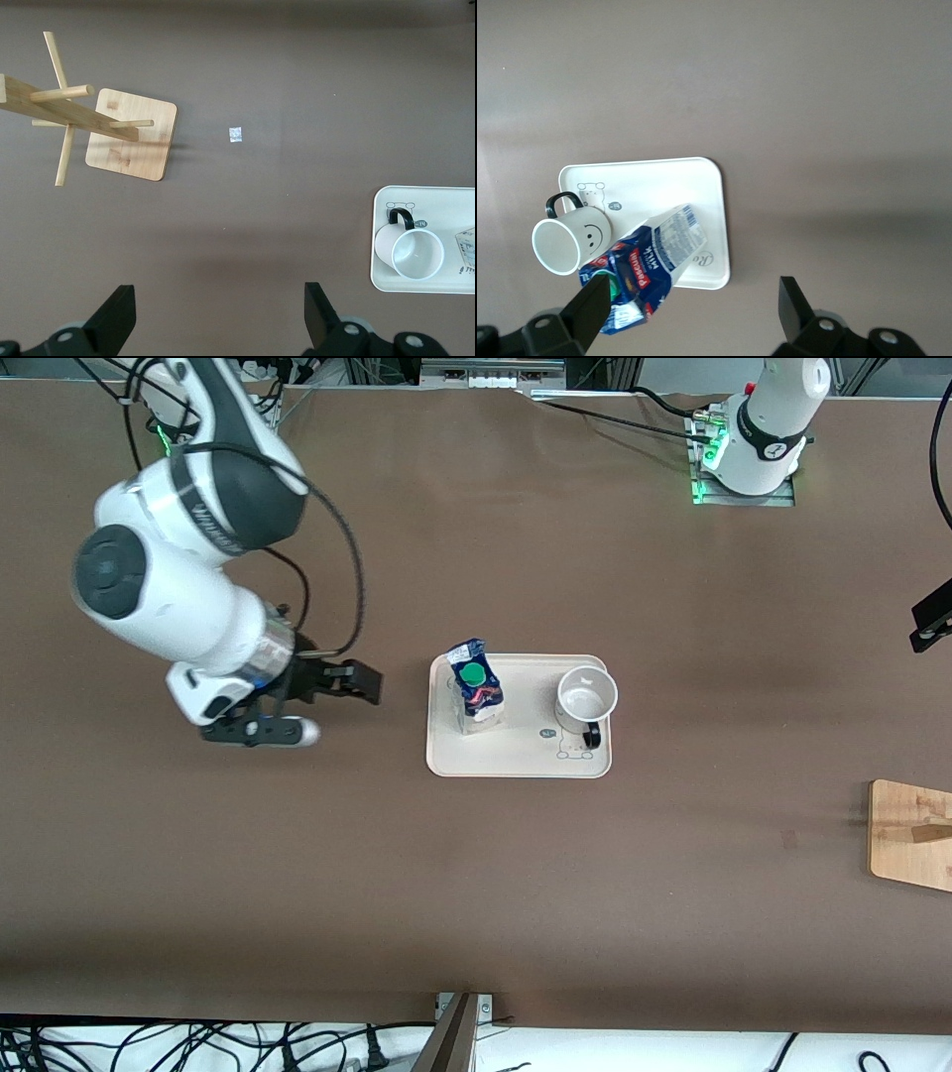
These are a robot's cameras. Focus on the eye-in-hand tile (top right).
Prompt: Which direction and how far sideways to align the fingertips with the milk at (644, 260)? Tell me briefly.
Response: Just about 7.2 cm to the left.

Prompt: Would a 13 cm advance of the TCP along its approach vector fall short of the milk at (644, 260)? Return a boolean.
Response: true

